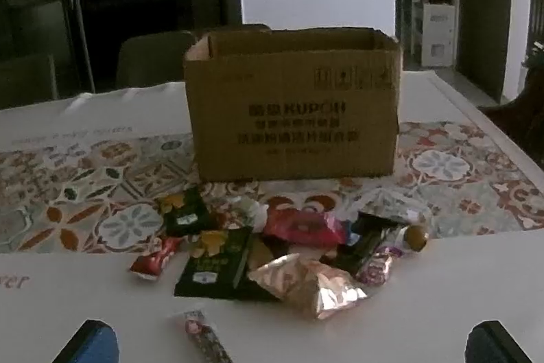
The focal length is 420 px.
Q: How wide does the cardboard box at (276, 103) measure (mm)? Roughly is fine.
A: 227 mm.
Q: What's the distance to the small black packet at (184, 211) from the camera position (mm)? Roughly is fine.
A: 424 mm.
